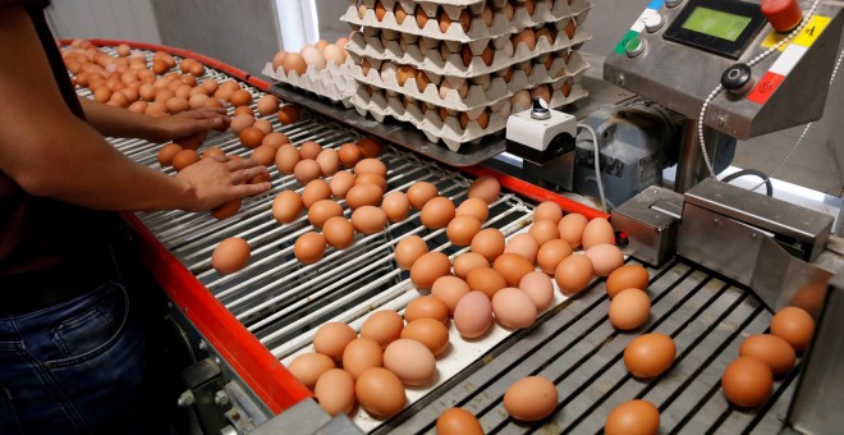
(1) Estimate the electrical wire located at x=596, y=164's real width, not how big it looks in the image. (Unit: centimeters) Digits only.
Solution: 0.7
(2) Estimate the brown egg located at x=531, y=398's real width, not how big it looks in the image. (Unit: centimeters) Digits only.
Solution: 4.5
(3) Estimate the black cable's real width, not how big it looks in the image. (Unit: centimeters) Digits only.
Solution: 0.7
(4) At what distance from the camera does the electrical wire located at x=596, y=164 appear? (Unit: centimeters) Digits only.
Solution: 112.8
